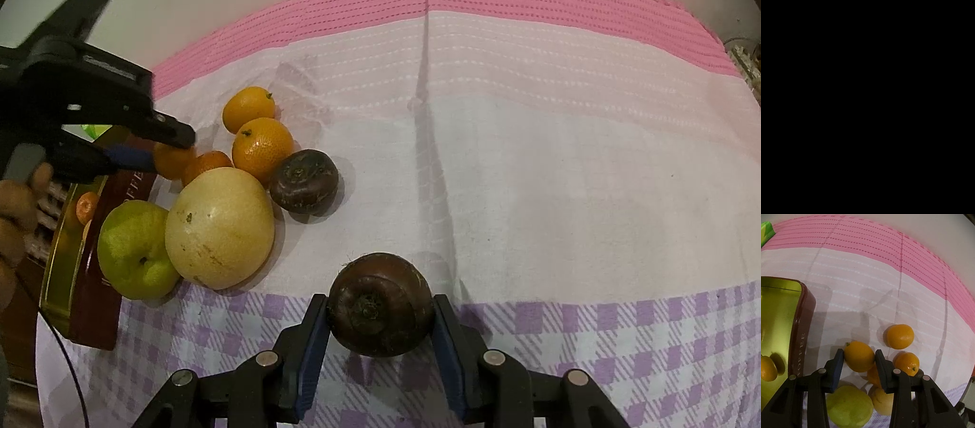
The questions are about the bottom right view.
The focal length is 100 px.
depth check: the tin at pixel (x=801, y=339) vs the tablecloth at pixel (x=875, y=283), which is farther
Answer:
tablecloth
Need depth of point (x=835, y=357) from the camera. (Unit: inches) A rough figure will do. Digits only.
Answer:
4
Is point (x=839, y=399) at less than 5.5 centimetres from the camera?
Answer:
No.
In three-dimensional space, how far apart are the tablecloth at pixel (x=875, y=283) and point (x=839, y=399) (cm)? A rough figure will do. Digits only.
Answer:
17
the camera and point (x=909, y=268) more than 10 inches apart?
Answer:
No.
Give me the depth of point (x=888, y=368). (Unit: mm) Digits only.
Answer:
82
